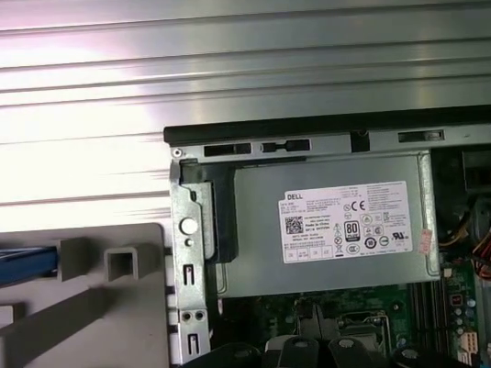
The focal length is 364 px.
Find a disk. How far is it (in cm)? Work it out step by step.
Pixel: (23, 263)
Opposite edges: (25, 248), (27, 281)
Span in pixels = sqrt((27 - 25)^2 + (281 - 248)^2) = 33 px
Actual span ≈ 2.7 cm
Distance = focal length * actual span / span in pixels = 364 * 2.7 / 33 = 29.8 cm
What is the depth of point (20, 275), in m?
0.28
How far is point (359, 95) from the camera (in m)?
0.38
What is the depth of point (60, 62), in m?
0.38
